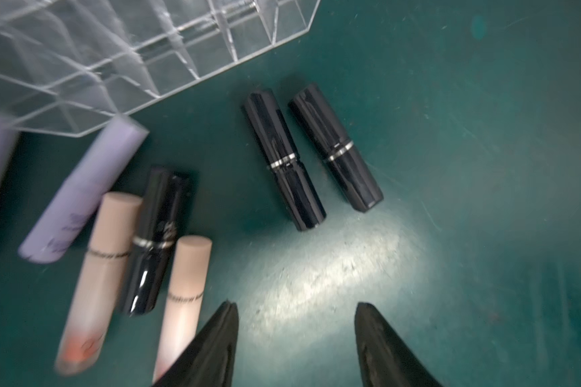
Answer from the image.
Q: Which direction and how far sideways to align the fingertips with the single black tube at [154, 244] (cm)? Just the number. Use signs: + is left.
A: 7.6
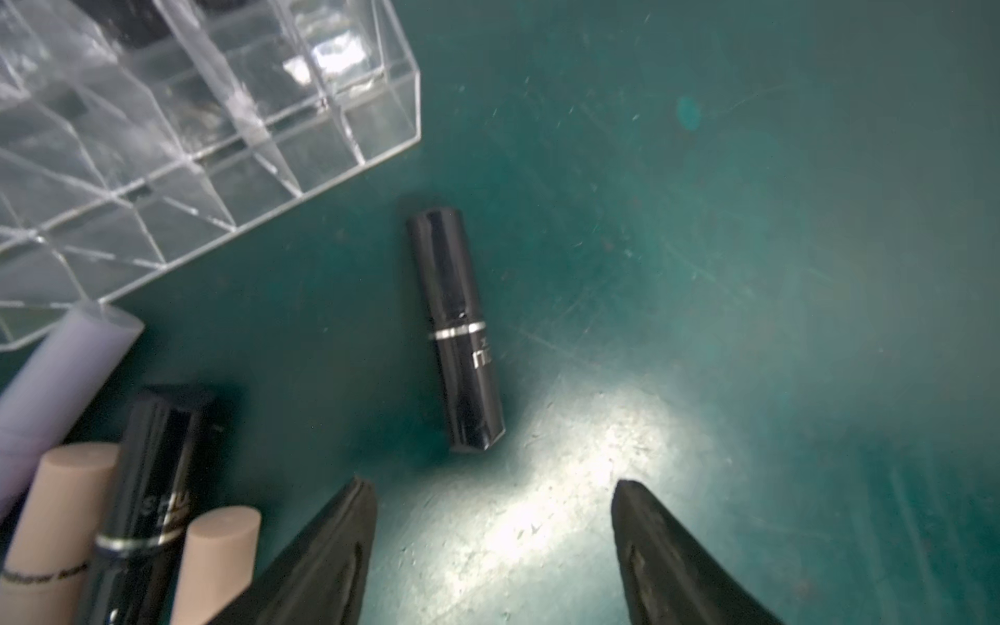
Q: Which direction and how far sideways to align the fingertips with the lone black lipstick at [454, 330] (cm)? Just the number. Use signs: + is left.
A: 1.3
